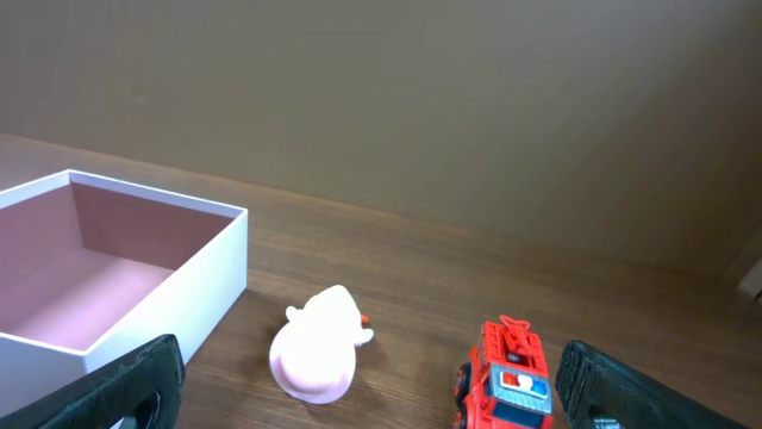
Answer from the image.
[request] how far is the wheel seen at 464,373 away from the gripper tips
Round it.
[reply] approximately 10 in
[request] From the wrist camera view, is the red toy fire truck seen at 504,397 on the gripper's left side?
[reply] no
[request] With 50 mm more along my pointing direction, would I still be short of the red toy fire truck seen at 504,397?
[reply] yes
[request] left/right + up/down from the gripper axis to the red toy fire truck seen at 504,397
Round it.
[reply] right by 3 in; down by 5 in
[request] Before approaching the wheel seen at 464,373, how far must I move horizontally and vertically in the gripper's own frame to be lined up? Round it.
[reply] right by 3 in; down by 7 in
